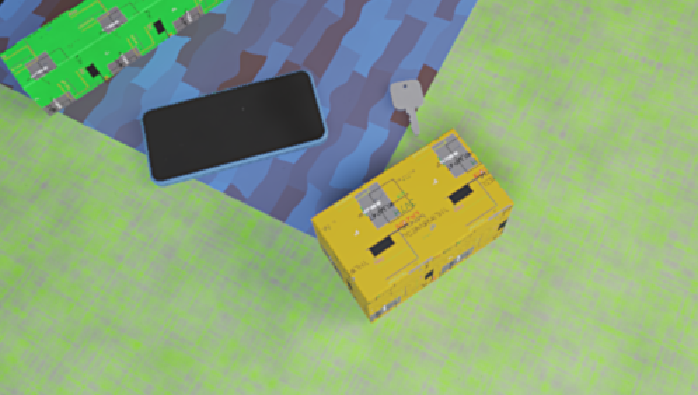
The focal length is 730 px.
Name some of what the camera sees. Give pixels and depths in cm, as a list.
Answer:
- key (408, 100): 60.0 cm
- phone (233, 128): 59.6 cm
- box (118, 24): 59.2 cm

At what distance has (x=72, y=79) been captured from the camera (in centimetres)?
60.2

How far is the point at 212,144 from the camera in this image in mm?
592

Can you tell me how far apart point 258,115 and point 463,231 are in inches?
8.21

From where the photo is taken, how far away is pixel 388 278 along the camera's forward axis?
479 mm

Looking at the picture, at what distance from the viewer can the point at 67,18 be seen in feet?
1.96

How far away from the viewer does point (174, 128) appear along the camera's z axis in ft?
1.97

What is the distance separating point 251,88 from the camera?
0.61 meters

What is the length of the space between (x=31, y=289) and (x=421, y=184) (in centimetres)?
31.0

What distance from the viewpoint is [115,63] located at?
622 mm

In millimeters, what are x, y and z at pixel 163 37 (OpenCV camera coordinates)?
(-162, -140, 636)

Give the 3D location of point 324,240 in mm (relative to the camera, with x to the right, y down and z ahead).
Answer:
(-16, 29, 497)

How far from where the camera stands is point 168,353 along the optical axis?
1.778 ft

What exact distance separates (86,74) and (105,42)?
35 mm

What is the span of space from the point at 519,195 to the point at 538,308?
9.0 cm
